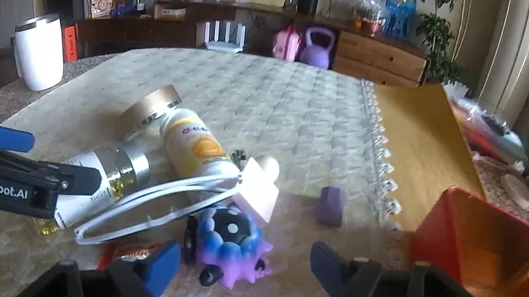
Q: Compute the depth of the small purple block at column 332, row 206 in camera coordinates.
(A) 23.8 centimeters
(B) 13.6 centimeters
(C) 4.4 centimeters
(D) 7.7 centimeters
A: (A) 23.8 centimeters
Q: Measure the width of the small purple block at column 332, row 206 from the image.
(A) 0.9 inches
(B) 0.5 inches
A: (A) 0.9 inches
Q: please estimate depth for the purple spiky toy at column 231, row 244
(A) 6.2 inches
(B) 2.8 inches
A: (A) 6.2 inches
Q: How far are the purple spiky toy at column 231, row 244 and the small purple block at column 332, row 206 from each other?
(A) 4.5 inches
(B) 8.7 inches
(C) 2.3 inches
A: (A) 4.5 inches
